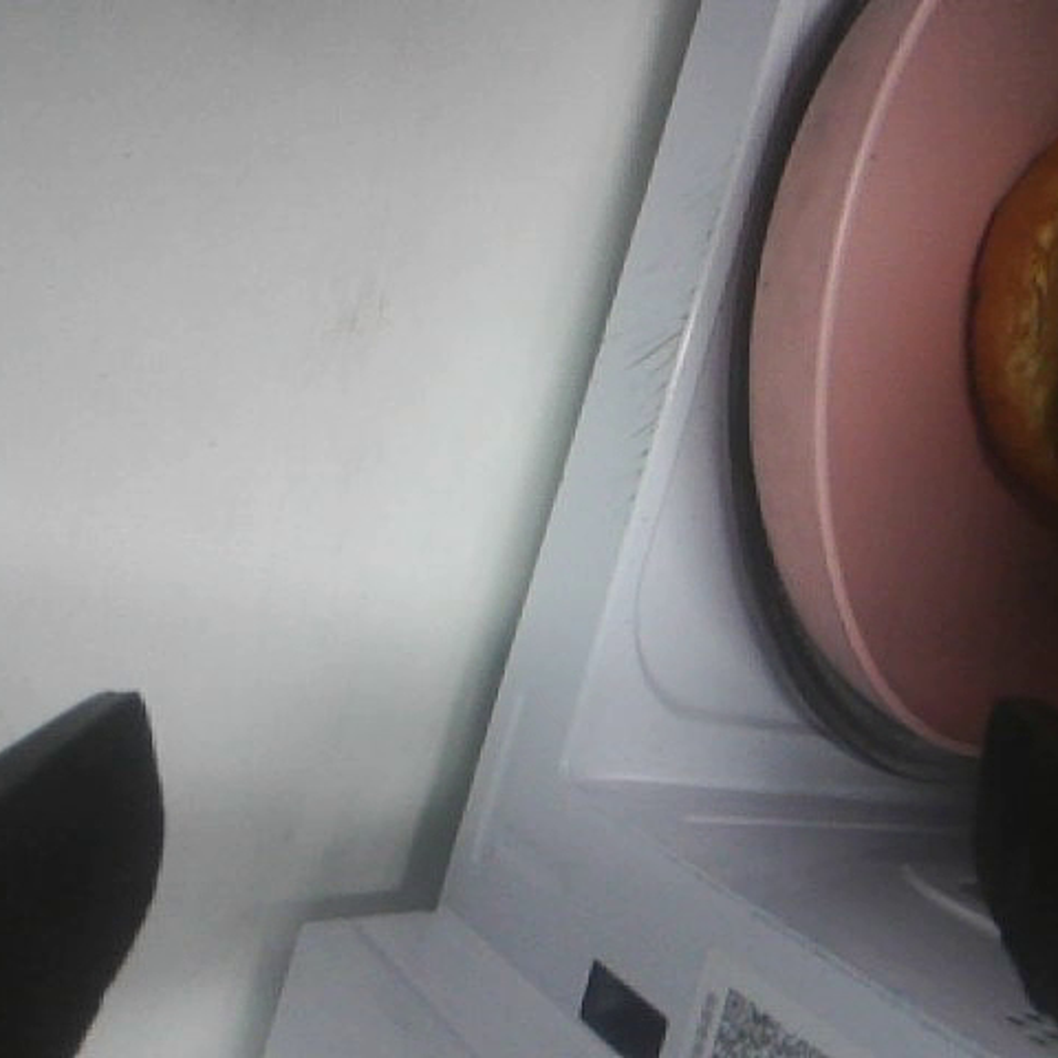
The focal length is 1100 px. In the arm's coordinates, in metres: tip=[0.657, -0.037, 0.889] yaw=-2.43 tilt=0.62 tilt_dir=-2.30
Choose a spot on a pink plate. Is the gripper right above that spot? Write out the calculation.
Pink plate: at (951, 596)
Going straight down, the gripper lands at: (173, 484)
Error right in the image ≈ 0.181 m
Error up in the image ≈ -0.047 m
Image right, in the arm's axes = (cos(yaw), sin(yaw)) = (cos(-2.43), sin(-2.43)) = (-0.757, -0.653)
Image up, in the arm's axes = (-sin(yaw), cos(yaw)) = (0.653, -0.757)
Move = error right × image right + error up × image up = 0.181 × (-0.757, -0.653) + (-0.047) × (0.653, -0.757) = (-0.168, -0.083) m
New position = tip + move = (0.657, -0.037) + (-0.168, -0.083) = (0.489, -0.120) m
Distance to move = √((-0.168)² + (-0.083)²) = 0.187 m
Lined up (within 0.02 m)? 0.187 ≥ 0.02, so no
